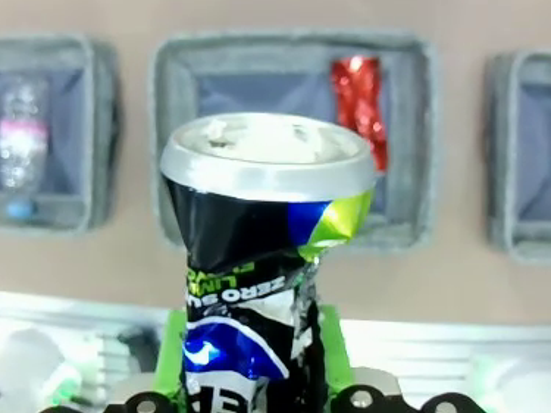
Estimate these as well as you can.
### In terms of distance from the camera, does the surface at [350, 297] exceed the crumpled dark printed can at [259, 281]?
yes

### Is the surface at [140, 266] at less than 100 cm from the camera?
yes

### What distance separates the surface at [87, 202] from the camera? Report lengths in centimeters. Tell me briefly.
Somewhere near 54.7 cm.

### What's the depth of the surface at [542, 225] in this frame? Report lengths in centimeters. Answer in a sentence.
That's 59.0 cm.

